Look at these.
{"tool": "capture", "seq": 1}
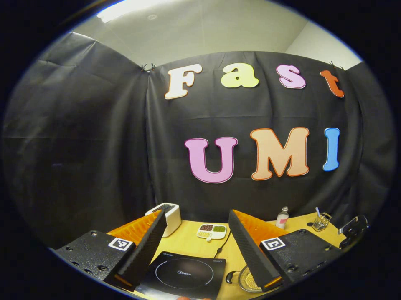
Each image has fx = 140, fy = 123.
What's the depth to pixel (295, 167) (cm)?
59.8

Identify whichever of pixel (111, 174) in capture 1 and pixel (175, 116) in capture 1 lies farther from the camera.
pixel (175, 116) in capture 1

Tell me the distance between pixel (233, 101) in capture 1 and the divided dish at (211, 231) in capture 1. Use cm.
83.9

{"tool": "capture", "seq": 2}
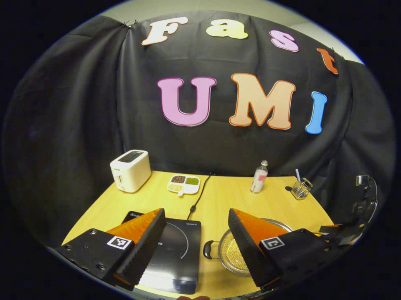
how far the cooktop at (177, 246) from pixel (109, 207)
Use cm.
37.6

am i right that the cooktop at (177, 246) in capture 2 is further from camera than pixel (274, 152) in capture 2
No

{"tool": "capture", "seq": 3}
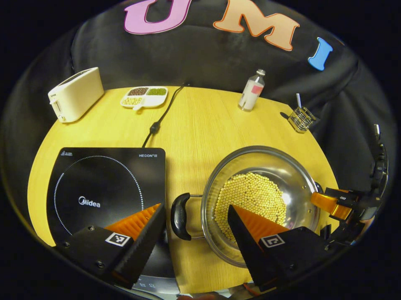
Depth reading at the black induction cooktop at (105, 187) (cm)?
16.6

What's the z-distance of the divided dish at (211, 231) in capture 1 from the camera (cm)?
60.4

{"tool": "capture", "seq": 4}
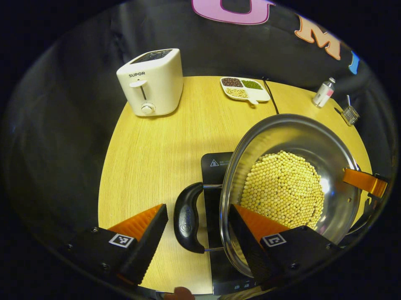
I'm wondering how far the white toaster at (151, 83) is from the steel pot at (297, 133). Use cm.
29.3

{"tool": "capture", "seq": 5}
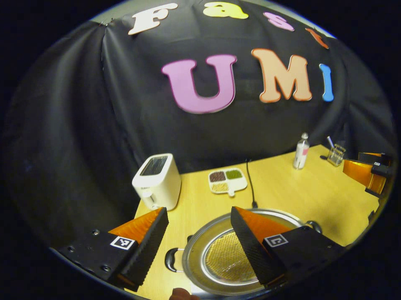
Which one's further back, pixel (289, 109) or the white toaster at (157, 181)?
pixel (289, 109)

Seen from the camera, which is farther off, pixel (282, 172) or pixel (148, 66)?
pixel (282, 172)

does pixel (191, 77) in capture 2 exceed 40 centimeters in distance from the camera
Yes

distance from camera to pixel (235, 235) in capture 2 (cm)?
10.5

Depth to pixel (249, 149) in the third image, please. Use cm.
22.9

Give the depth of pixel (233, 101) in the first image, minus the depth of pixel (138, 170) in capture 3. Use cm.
51.0

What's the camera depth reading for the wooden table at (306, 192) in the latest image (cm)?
39.3

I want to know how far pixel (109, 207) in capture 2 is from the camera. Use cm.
43.9

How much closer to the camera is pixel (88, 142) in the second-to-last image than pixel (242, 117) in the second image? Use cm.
37.2

